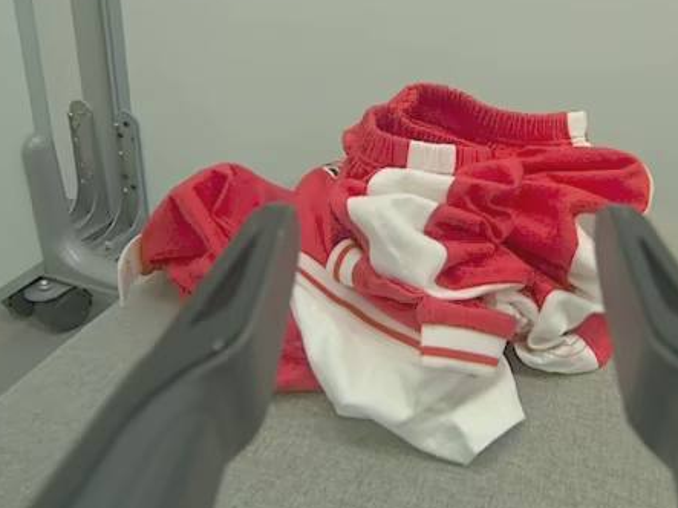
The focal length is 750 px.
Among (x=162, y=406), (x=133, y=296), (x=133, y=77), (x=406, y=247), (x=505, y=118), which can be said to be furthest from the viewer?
(x=133, y=77)

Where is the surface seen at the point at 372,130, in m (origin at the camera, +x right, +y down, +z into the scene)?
(0.017, -0.059, 0.353)

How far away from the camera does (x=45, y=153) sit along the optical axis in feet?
3.120

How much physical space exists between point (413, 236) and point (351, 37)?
0.631 metres

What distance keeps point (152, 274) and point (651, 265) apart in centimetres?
38.3

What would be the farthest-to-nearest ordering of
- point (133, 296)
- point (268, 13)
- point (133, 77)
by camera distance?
point (133, 77) > point (268, 13) > point (133, 296)

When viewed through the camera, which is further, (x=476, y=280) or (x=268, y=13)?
(x=268, y=13)

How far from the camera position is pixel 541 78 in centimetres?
81.2

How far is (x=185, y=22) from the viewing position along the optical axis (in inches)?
37.98

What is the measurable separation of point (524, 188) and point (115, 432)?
0.973 feet

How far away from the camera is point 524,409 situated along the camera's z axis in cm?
33.2

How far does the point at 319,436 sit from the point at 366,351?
0.041 meters

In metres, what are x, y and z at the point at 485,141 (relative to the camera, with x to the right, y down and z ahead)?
(0.076, -0.058, 0.374)

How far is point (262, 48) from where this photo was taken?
3.070 ft

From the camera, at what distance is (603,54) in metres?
0.771

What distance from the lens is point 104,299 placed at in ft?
3.279

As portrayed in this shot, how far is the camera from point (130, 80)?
1.039 meters

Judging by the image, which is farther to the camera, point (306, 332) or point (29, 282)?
point (29, 282)

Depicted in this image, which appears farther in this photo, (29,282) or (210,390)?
(29,282)

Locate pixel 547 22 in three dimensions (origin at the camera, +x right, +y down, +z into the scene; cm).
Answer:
(22.8, -25.3, 78.1)

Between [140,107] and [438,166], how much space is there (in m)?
0.804

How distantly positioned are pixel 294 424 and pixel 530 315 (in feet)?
0.374

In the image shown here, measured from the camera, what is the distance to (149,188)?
1.109 metres
